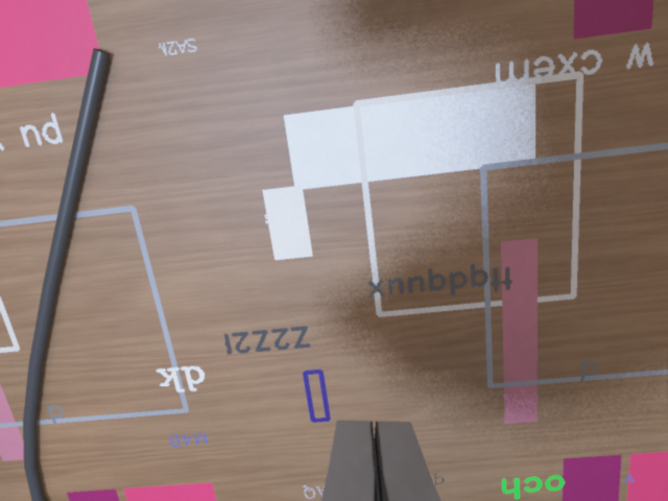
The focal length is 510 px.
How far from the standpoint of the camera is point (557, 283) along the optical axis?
0.189 metres

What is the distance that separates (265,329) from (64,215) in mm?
85

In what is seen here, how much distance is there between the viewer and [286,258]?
0.190 m

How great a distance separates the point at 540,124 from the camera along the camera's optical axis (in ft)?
0.559

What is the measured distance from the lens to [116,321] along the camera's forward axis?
20.3 centimetres

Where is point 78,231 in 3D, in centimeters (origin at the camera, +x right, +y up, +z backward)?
(-9.6, 0.7, -19.1)

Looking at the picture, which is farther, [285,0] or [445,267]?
[445,267]

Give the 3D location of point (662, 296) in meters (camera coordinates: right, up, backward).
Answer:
(0.122, -0.017, -0.189)

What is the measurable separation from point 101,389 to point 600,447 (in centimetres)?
21.1

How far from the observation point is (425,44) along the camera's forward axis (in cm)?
16.4

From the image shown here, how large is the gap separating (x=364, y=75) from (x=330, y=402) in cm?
12.9

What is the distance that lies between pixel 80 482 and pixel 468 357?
0.599ft

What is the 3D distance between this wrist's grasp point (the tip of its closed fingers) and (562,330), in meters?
0.100

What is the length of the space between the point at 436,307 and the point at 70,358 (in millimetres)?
151

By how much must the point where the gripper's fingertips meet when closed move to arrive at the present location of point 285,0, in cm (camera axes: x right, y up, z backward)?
(-2.6, 12.9, -2.7)

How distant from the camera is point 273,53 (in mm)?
167

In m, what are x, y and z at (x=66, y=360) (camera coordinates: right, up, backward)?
(-0.111, -0.046, -0.210)

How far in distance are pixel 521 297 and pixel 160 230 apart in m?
0.138

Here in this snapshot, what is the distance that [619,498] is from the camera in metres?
0.220

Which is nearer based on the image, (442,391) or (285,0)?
(285,0)

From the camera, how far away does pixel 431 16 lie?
6.33 inches

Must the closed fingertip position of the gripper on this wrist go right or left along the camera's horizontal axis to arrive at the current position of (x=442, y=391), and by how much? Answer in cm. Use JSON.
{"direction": "right", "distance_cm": 3.4}

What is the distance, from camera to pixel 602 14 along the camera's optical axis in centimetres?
15.8
